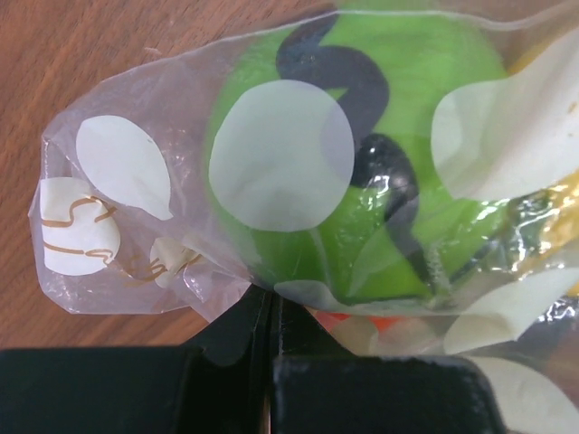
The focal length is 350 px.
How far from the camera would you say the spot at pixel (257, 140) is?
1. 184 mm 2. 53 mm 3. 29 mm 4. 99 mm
4
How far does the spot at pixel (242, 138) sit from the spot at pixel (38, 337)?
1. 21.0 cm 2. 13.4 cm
1
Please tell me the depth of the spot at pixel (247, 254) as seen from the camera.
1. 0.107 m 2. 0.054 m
1
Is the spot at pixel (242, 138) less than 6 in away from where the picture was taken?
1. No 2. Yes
2
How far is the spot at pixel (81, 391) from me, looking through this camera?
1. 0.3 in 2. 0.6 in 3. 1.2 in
3
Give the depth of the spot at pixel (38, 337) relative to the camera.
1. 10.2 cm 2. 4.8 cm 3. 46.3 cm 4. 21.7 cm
4
